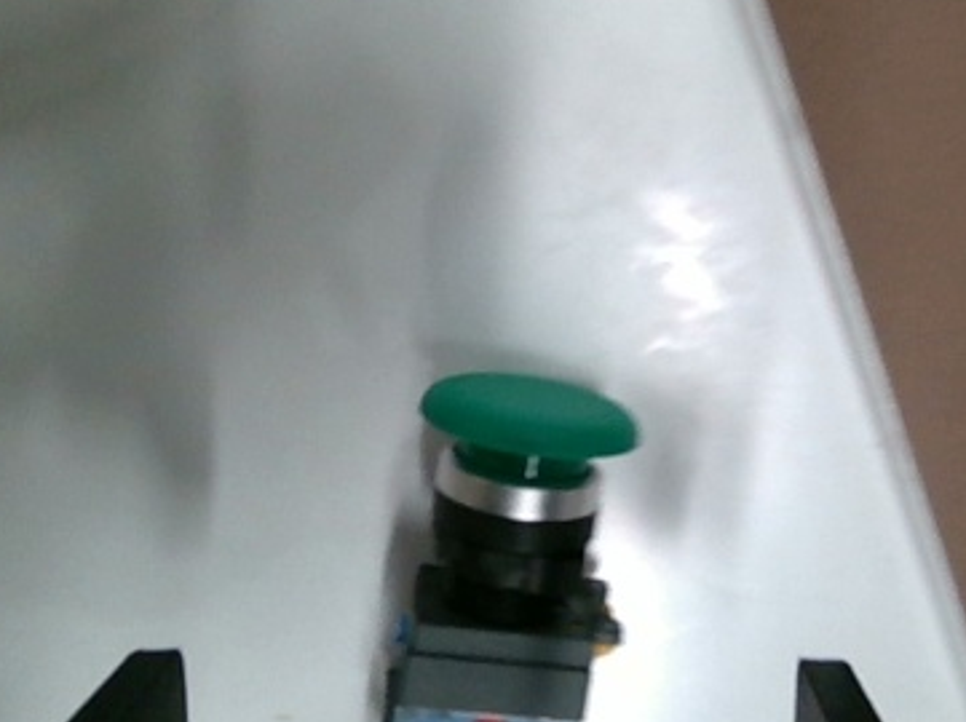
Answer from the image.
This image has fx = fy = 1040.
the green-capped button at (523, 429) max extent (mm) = 41
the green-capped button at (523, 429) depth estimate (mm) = 200
